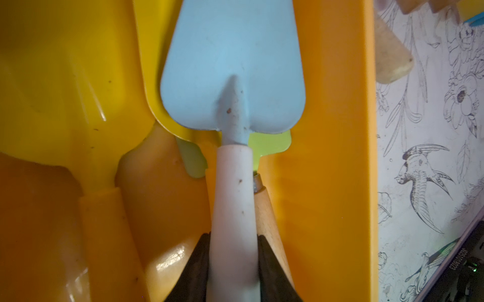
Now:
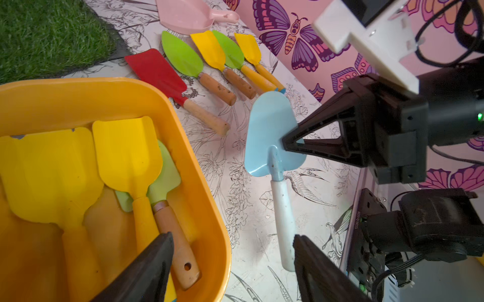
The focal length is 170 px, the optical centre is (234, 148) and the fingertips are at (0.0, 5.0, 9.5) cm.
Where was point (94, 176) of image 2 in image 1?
[136, 94]
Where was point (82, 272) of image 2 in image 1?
[112, 279]
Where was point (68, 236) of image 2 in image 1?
[90, 210]
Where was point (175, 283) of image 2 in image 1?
out of view
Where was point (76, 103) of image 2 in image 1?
out of view
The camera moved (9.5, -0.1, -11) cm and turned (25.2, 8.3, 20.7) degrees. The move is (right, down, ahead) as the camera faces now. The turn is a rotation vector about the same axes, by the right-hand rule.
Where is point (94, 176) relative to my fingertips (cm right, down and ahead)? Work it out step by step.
Same point in image 1: (136, 94)
Lens distortion: small
Corrected for the turn = (136, 94) rotated by (-25.2, -8.3, -20.7) degrees = (99, 215)
Disparity in y = 215 - 176 = 39 px
Pixels from centre = 215 - 148 = 67 px
Depth = (focal length * move down - pixels from centre * move ahead) / disparity = (170 * (-0.1) - 67 * (-11)) / 39 = (-17 - (-737)) / 39 = 720 / 39 = 18.5 cm
Right of the camera ~ -15.2 cm
Down from the camera ~ 2.9 cm
From the fingertips = (right, down, depth) - fingertips = (-15.2, 2.9, 18.5) - (0.0, 5.0, 9.5) = (-15.2, -2.1, 9.0) cm
Is that point where the fingertips would close? no
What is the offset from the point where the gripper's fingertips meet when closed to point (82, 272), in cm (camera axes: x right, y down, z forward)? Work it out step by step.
Same point in image 1: (112, 279)
Lens distortion: small
Corrected for the turn = (112, 279) rotated by (-25.2, -8.3, -20.7) degrees = (66, 652)
Disparity in y = 652 - 272 = 380 px
Pixels from centre = 652 - 148 = 504 px
Depth = (focal length * move down - pixels from centre * move ahead) / disparity = (170 * (-0.1) - 504 * (-11)) / 380 = (-17 - (-5544)) / 380 = 5527 / 380 = 14.5 cm
Right of the camera ~ -13.0 cm
Down from the camera ~ 10.0 cm
From the fingertips = (right, down, depth) - fingertips = (-13.0, 10.0, 14.5) - (0.0, 5.0, 9.5) = (-13.0, 5.0, 5.0) cm
Is that point where the fingertips would close? no
